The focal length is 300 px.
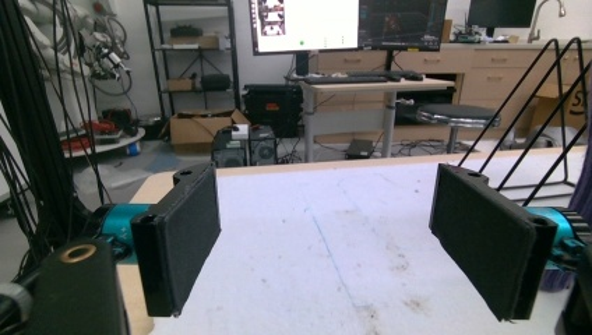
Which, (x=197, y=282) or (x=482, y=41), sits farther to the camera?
(x=482, y=41)

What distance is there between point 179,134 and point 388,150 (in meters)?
1.661

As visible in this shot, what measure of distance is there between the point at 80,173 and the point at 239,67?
1.720 metres

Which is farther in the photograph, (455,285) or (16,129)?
(16,129)

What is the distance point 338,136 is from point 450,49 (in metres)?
1.189

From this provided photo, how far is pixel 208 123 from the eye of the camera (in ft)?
8.139

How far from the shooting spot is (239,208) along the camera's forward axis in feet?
1.145

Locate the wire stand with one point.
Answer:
(536, 110)

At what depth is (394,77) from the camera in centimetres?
167.3

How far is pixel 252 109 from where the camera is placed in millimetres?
2903

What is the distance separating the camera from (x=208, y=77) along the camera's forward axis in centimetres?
288.9

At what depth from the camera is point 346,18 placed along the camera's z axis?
1707 millimetres

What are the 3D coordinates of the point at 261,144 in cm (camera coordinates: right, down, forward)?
(-19.7, -12.9, 173.3)

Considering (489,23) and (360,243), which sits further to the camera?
(489,23)

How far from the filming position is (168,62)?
10.056 ft

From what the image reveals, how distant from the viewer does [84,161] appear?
2.320m

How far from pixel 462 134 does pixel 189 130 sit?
2.513m

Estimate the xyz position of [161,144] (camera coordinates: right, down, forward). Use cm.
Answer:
(-127.0, -21.3, 284.1)
